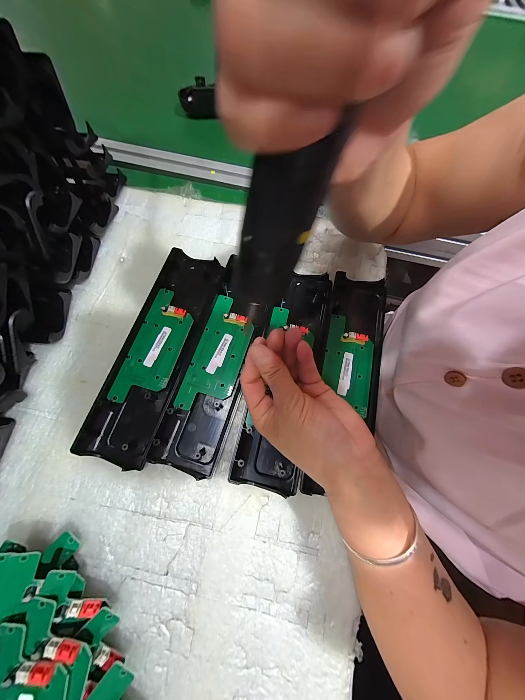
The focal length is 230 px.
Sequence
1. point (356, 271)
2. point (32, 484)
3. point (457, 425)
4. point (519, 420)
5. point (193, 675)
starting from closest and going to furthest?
point (519, 420) → point (457, 425) → point (193, 675) → point (32, 484) → point (356, 271)

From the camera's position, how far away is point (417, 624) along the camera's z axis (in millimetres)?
157

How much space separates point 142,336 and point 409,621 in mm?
328

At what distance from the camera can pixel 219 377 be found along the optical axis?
259 millimetres

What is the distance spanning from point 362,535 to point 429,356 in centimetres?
13.1

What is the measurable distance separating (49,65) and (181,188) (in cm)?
15.9

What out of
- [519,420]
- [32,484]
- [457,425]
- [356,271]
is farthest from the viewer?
[356,271]

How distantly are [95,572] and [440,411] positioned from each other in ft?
1.057

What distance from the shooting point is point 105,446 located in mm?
239

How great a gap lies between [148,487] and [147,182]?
0.426 meters

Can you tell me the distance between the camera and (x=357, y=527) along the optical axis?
0.158 metres

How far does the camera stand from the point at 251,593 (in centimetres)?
21.3

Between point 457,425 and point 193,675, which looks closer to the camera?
point 457,425

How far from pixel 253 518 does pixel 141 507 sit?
0.361 feet

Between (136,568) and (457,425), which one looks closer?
(457,425)

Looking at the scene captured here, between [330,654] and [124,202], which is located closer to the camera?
[330,654]

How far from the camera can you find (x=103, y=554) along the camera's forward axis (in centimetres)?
21.9

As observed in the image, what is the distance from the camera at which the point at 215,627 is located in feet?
0.671

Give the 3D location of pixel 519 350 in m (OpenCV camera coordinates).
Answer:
(0.144, 0.000, 0.131)

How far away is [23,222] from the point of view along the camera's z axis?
23.6 cm

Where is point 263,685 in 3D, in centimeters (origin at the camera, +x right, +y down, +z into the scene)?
(0.1, 27.6, 19.4)

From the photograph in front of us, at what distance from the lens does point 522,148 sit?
157 mm

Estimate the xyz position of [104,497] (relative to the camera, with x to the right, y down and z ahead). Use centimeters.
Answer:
(-15.6, 14.5, 23.2)
